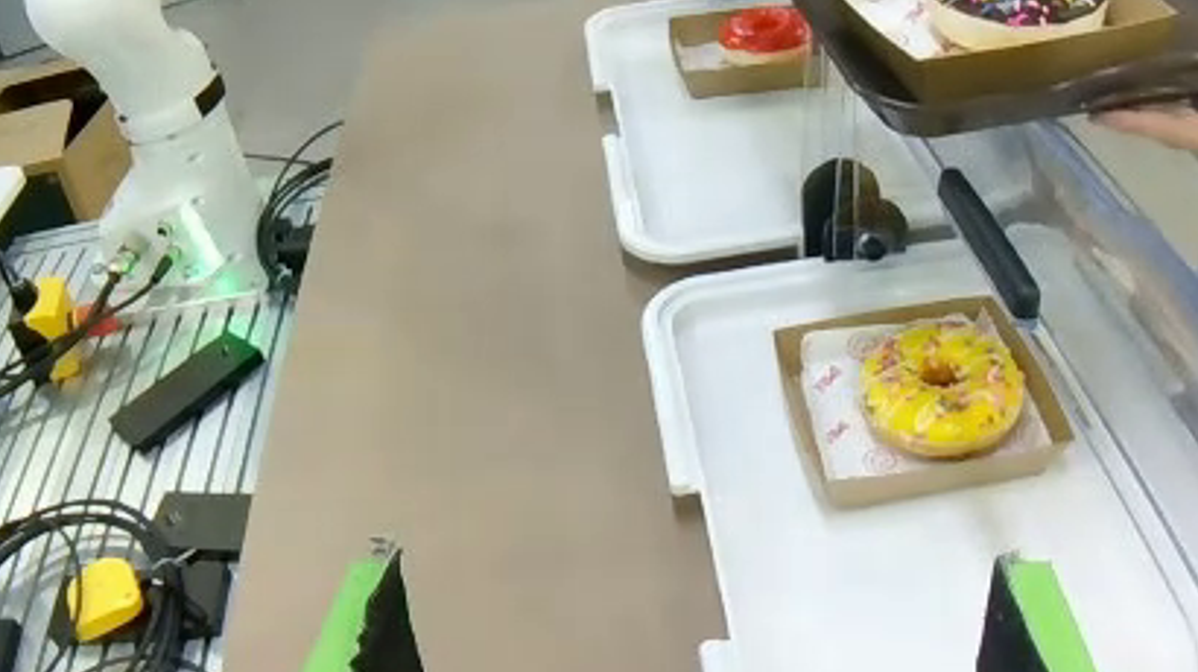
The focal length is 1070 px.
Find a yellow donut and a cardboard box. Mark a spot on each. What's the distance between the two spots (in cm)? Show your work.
Yellow donut: pixel (945, 390), depth ≈ 57.7 cm
Cardboard box: pixel (936, 477), depth ≈ 55.0 cm
Gap across the image ≈ 4.6 cm
Depth gap = 57.7 - 55.0 = 2.7 cm
Distance = √(gap across the image² + depth gap²) = √(4.6² + 2.7²) = 5.3 cm
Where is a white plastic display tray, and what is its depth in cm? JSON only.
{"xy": [702, 170], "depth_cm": 83.9}
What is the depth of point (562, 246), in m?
0.790
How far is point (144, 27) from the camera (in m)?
0.884
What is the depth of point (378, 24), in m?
3.281
